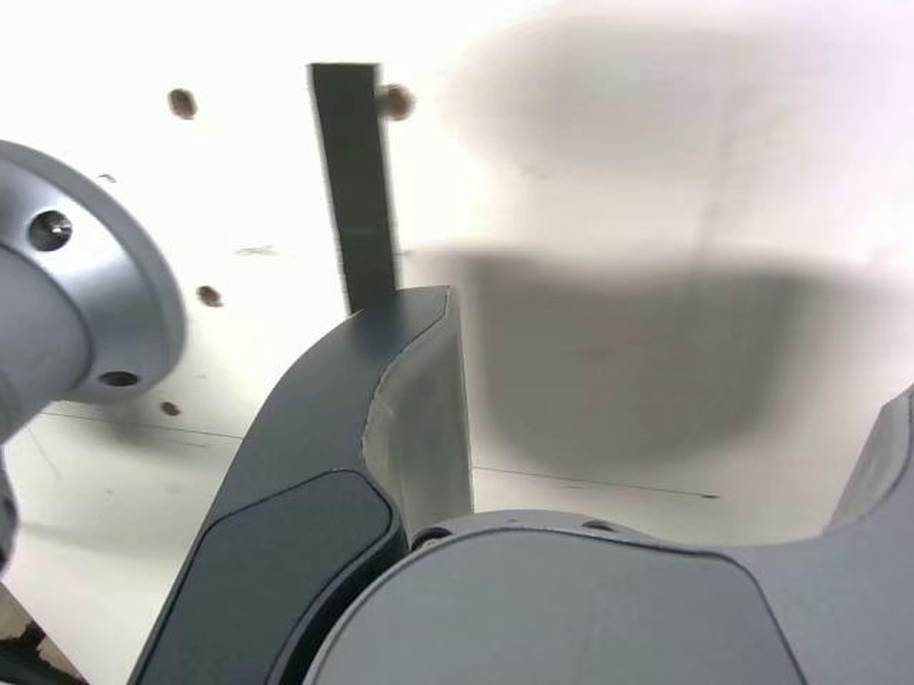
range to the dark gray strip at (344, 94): 15.2 cm
